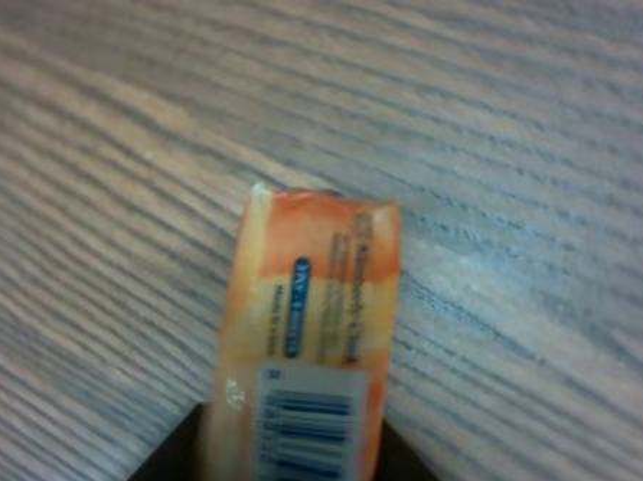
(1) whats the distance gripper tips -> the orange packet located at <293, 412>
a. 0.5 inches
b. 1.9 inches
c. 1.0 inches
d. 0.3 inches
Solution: c
